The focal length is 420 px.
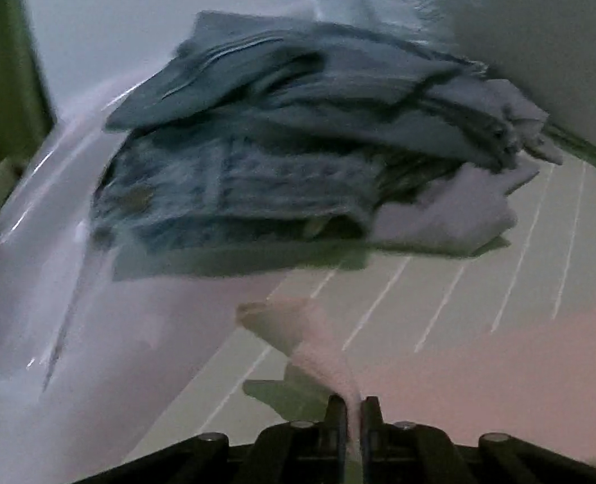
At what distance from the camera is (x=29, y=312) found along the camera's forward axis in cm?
26.6

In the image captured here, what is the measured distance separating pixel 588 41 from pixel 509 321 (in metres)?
0.33

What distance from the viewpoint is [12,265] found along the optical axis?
0.920 feet

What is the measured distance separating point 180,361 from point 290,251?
0.373 ft

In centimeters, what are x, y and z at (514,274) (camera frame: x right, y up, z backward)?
(16.3, -2.1, -28.6)

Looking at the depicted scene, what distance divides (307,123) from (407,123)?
88 millimetres

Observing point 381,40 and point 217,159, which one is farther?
point 381,40

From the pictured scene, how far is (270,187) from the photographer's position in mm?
280

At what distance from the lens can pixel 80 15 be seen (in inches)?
13.45

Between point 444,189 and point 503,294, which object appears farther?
point 444,189

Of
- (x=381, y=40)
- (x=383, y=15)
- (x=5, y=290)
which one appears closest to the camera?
(x=5, y=290)

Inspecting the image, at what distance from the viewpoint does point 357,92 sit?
0.972 feet

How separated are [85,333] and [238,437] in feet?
0.46

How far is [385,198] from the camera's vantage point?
0.32 metres

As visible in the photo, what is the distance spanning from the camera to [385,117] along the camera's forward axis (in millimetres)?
310

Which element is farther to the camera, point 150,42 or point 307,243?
point 150,42

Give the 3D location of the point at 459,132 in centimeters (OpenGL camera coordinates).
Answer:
(13.9, 10.1, -34.6)

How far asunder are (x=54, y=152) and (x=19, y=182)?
4.2 cm

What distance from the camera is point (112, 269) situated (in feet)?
1.01

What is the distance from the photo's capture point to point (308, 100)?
11.27 inches

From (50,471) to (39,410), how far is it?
0.04 metres

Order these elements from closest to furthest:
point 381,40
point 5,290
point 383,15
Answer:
point 5,290 → point 381,40 → point 383,15

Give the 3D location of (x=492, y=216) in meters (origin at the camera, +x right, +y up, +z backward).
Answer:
(0.148, 0.023, -0.297)
